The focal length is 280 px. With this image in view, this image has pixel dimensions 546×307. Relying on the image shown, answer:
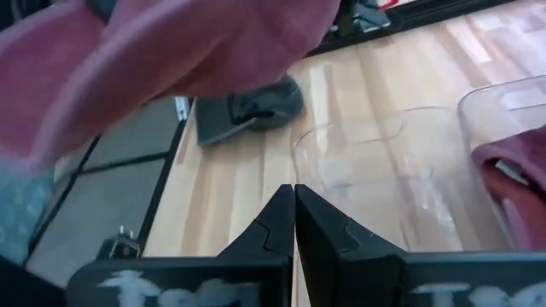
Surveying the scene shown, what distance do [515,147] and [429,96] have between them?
19.1 centimetres

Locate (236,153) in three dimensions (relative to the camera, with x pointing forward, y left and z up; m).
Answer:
(0.488, 0.062, -0.001)

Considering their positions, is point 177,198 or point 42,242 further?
point 42,242

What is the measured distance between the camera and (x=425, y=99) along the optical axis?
0.43 metres

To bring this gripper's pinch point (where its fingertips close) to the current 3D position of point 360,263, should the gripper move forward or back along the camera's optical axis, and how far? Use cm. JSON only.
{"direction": "back", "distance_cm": 6.1}

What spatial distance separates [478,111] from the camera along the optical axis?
1.258 feet

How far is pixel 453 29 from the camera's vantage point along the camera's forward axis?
0.51 meters

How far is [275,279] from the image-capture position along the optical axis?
0.118 ft

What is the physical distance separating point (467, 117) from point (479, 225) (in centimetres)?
16.4

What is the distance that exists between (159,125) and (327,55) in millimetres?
1939

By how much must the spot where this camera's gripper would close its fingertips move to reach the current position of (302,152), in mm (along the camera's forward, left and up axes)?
(332, -38, 19)

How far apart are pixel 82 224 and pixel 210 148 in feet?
5.70

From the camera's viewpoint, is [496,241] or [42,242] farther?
[42,242]

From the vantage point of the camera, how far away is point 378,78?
49.2cm

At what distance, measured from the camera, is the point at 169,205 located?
458 millimetres

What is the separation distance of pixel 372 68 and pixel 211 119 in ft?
1.05

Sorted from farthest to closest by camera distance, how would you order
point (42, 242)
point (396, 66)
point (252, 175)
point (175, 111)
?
point (42, 242)
point (175, 111)
point (396, 66)
point (252, 175)

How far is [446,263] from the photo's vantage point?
0.04 m

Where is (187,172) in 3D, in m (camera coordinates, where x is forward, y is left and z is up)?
(0.496, 0.151, -0.036)

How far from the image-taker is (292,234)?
2.68 inches

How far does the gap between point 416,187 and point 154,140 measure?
208.1 cm

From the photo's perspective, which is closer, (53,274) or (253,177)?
(253,177)

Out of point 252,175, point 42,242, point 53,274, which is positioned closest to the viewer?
point 252,175

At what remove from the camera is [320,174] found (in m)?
0.40

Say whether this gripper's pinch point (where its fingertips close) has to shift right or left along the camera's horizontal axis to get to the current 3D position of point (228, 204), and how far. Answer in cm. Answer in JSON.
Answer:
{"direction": "left", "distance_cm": 7.7}

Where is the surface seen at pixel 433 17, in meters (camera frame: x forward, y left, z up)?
(0.539, -0.318, 0.265)

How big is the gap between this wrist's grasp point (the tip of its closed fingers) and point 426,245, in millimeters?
258
